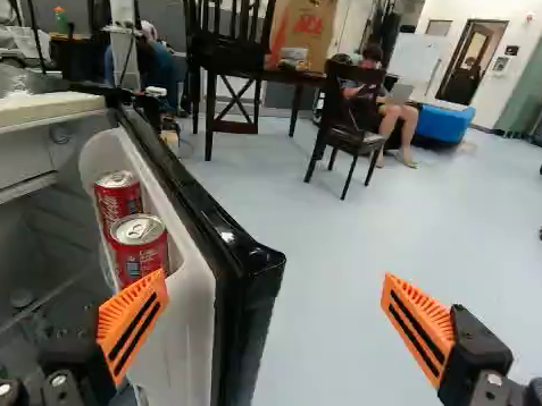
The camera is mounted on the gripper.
Prompt: What's the length of the vector from the spot at (393, 363) to the floor @ (336, 388) (metres)?
Response: Taking depth into account, the spot at (393, 363) and the floor @ (336, 388) are 0.26 m apart.

Prompt: Going by depth from the camera, is the spot at (328, 228) the nearer one relative to the spot at (393, 363)?
Response: no

Prompt: How far does the camera sit from the spot at (474, 220) (metres)?
Response: Seen from the camera, the spot at (474, 220) lies at a depth of 2.12 m.

Prompt: The floor @ (336, 388) and the spot at (65, 153): which of them is farther from the lens?
Response: Comparing the spot at (65, 153) and the floor @ (336, 388), the more distant object is the floor @ (336, 388).

Prompt: How far is the spot at (293, 322) located from the spot at (330, 244) (metres)?
Response: distance from the spot at (293, 322) to the spot at (330, 244) is roughly 0.61 m

